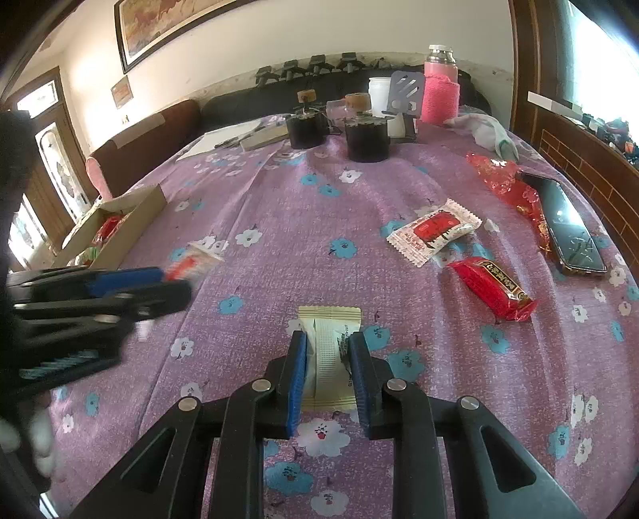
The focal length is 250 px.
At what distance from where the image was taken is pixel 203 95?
52.85 inches

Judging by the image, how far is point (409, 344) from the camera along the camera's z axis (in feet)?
0.423

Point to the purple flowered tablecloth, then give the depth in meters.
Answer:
(280, 259), 0.192 meters

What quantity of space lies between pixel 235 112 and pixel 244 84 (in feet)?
0.930

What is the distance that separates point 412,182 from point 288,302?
0.184m

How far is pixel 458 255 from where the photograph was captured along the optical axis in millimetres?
167

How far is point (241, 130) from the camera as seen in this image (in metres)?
0.527

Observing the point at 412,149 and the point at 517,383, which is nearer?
the point at 517,383

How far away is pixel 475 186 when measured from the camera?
0.225 meters

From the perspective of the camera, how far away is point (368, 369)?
0.291 ft

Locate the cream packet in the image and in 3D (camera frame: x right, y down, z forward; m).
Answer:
(330, 351), at (0.002, 0.037, 0.114)

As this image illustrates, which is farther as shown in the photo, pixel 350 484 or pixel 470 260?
pixel 470 260

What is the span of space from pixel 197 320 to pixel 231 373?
0.174 feet

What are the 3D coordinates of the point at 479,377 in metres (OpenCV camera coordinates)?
(0.084, 0.056, 0.107)

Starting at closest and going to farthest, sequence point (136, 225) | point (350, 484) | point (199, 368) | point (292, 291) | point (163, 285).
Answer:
point (350, 484), point (163, 285), point (199, 368), point (292, 291), point (136, 225)

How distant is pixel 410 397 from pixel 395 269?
109mm

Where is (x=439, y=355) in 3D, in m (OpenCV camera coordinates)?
(0.063, 0.045, 0.120)

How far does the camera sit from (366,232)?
7.78 inches

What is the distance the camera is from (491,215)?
0.192m
